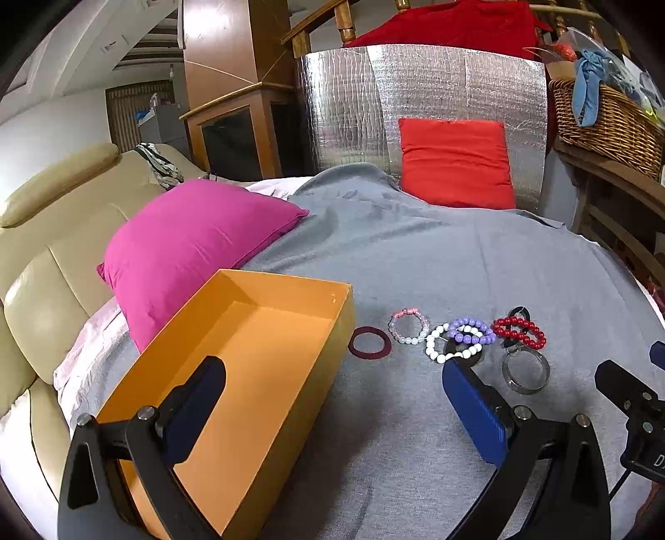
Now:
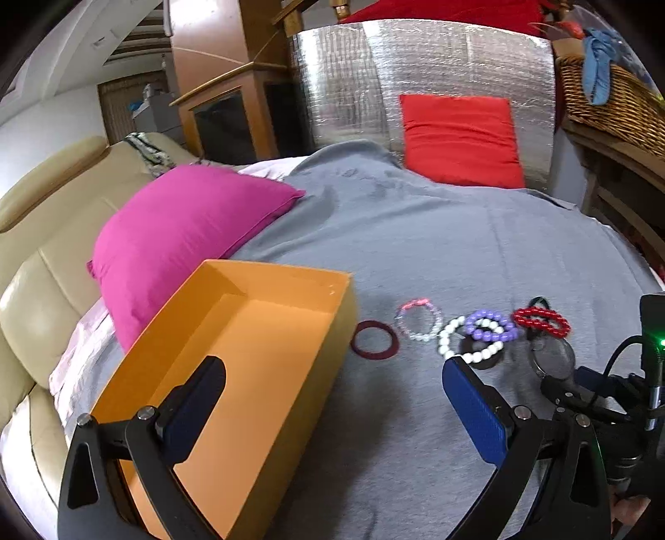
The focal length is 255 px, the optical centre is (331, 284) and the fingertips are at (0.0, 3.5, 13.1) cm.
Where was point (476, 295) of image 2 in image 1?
[459, 306]
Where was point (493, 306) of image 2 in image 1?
[475, 315]
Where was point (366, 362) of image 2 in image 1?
[362, 361]
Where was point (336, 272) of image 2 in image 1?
[338, 283]
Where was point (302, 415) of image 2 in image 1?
[301, 413]
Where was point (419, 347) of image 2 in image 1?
[408, 348]
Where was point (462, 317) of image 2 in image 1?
[447, 324]
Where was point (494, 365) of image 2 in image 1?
[474, 365]
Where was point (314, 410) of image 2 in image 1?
[314, 406]
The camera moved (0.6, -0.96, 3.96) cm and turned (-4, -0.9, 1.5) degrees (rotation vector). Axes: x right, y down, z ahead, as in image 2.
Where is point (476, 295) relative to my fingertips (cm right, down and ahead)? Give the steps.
Same point in image 1: (459, 306)
Lens distortion: too large to triangulate
Estimated depth ≈ 26.6 cm
Right of the camera ≈ 17.0 cm
Down from the camera ≈ 1.3 cm
From the fingertips = (right, down, depth) − fingertips = (17.0, 1.3, 26.6) − (0.0, 3.5, 13.1) = (17.0, -2.2, 13.5) cm
Between the fingers? no
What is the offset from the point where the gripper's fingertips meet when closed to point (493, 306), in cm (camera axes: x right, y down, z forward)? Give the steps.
Same point in image 1: (475, 315)
Lens distortion: too large to triangulate
Estimated depth ≈ 24.7 cm
Right of the camera ≈ 18.5 cm
Down from the camera ≈ 2.5 cm
From the fingertips = (right, down, depth) − fingertips = (18.5, 2.5, 24.7) − (0.0, 3.5, 13.1) = (18.5, -1.0, 11.6) cm
Between the fingers? no
